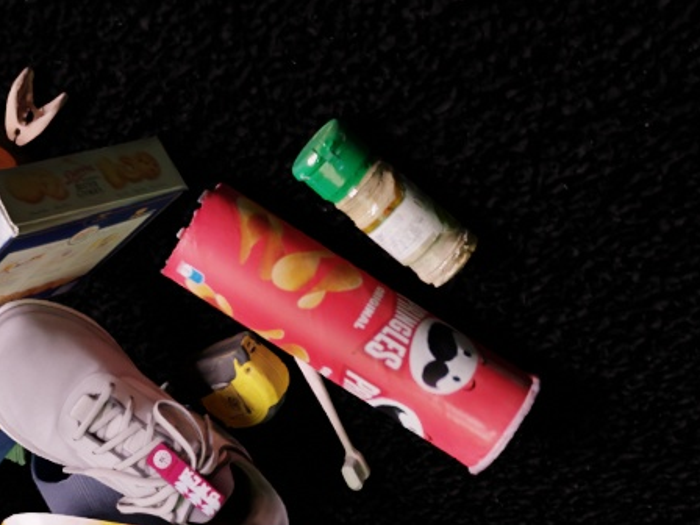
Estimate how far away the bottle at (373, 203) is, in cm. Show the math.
Edges: (308, 141), (461, 270)
Physical size across the view: about 11.5 cm
Size in pixels = sqrt((461 - 308)^2 + (270 - 141)^2) = 200 px
Focal length: about 1430 px
Depth = focal length * physical size / size in pixels = 1430 * 11.5 / 200 = 82.2 cm
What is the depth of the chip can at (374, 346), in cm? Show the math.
Edges: (185, 226), (516, 432)
Physical size across the view: about 24.0 cm
Size in pixels = sqrt((516 - 185)^2 + (432 - 226)^2) = 390 px
Depth = focal length * physical size / size in pixels = 1430 * 24.0 / 390 = 88.0 cm
